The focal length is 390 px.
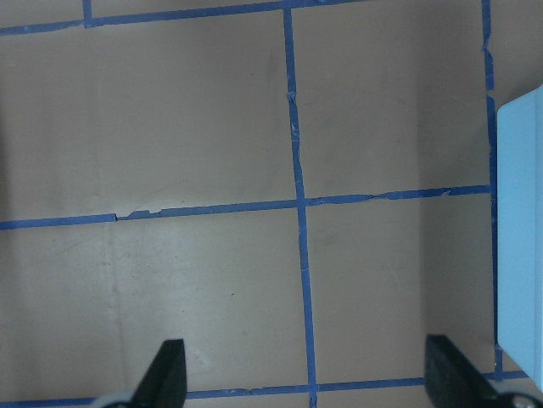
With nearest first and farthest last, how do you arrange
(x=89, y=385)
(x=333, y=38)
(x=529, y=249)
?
1. (x=529, y=249)
2. (x=333, y=38)
3. (x=89, y=385)

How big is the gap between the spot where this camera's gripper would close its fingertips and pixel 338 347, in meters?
0.368

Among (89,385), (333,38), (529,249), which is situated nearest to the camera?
(529,249)

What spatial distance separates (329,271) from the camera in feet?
1.611

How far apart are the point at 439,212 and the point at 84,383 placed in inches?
19.82

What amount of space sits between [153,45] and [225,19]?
0.092 m

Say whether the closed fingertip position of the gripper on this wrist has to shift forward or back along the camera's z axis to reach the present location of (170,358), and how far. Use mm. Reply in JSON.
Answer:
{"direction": "back", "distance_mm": 30}

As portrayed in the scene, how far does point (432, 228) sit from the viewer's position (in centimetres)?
48.4

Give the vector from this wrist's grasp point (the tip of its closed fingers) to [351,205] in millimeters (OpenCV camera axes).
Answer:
(82, -55, 324)

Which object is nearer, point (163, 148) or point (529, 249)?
point (529, 249)

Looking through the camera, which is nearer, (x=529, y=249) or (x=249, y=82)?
(x=529, y=249)

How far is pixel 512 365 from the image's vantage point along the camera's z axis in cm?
49.5

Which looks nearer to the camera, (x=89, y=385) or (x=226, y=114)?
(x=226, y=114)

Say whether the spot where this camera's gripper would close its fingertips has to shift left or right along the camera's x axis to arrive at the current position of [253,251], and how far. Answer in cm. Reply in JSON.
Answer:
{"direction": "left", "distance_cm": 4.0}

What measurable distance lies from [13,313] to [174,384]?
19.28 inches

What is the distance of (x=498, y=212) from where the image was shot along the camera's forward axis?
48.1cm

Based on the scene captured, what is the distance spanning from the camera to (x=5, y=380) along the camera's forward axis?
510mm

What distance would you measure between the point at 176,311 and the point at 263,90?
297 millimetres

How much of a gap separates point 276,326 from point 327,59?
336mm

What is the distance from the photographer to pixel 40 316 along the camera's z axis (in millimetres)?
503

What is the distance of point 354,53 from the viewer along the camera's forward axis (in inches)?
18.49

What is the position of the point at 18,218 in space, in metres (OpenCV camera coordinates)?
(-0.326, 0.022, 0.493)

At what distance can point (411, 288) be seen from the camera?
0.491 m

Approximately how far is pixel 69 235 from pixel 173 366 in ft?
1.413

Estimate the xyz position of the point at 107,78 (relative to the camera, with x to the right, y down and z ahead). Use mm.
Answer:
(-207, -149, 478)

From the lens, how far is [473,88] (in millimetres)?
470

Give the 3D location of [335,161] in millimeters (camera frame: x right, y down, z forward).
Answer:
(72, -49, 480)
